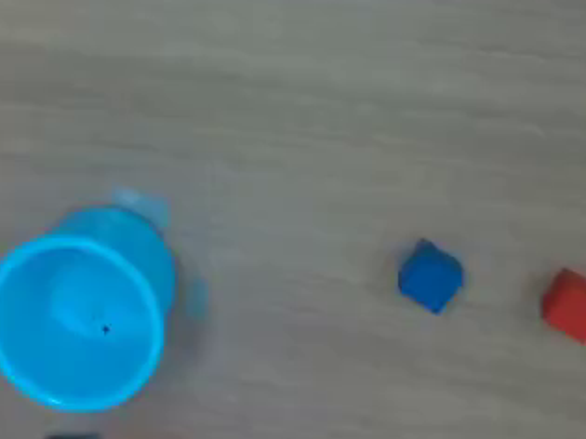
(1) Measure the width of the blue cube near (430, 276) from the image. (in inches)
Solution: about 1.3 inches
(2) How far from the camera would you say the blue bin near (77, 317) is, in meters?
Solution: about 0.677 meters
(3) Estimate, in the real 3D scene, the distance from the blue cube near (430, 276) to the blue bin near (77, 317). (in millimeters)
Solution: about 211 millimeters
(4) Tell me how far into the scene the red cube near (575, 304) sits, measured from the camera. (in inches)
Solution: about 23.4 inches
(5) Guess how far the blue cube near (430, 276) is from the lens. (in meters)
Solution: about 0.607 meters
